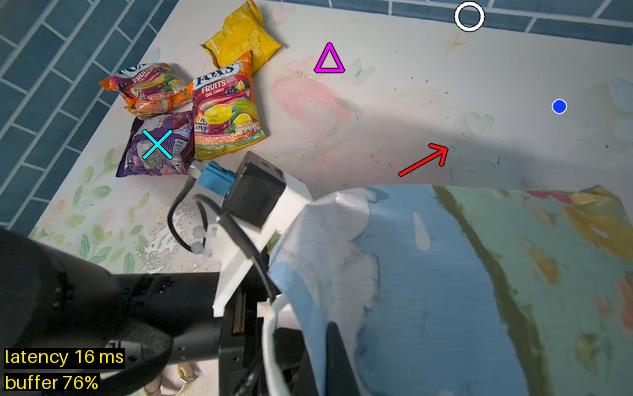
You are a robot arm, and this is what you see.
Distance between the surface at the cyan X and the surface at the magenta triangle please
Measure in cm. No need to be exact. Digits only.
33

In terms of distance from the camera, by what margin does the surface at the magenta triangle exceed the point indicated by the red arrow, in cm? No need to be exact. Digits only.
9

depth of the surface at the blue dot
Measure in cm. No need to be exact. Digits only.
29

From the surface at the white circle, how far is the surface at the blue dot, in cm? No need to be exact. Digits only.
19

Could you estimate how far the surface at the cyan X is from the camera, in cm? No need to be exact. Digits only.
37

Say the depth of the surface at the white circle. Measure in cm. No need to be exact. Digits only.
36

